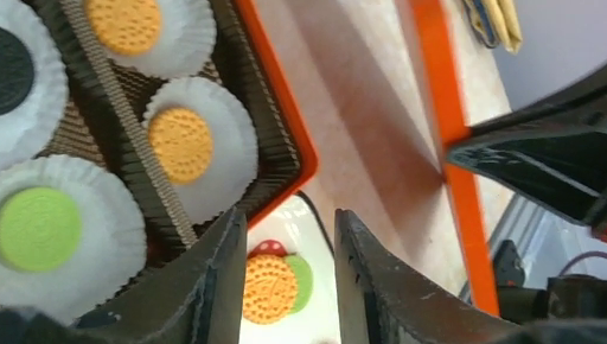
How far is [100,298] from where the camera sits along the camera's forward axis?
0.291 meters

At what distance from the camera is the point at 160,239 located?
0.301 meters

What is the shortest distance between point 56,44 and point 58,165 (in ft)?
0.214

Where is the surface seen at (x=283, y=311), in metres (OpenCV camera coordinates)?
(-0.014, 0.100, 0.371)

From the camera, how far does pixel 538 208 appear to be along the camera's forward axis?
30.07 inches

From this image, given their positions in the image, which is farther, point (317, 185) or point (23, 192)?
point (317, 185)

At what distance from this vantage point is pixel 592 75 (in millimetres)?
254

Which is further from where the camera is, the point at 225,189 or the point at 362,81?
the point at 362,81

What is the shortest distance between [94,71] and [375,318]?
0.225 m

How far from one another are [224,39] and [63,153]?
0.129 m

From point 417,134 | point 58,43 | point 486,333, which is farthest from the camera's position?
point 417,134

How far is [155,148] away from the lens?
1.017 feet

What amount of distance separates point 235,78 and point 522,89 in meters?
0.575

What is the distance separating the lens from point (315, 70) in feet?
1.457

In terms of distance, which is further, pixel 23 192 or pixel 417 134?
pixel 417 134

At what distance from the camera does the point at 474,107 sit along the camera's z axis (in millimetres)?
649

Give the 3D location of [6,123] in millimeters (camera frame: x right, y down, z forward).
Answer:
(-151, -24, 254)

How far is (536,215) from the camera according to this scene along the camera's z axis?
75.6cm

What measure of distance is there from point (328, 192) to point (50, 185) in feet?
0.777

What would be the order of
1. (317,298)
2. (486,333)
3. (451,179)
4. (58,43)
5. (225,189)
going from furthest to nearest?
(317,298) > (225,189) > (451,179) > (58,43) > (486,333)

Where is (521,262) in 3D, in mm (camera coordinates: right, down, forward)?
(292, 122, 698)

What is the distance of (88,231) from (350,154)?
0.824 ft

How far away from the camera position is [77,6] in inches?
9.93
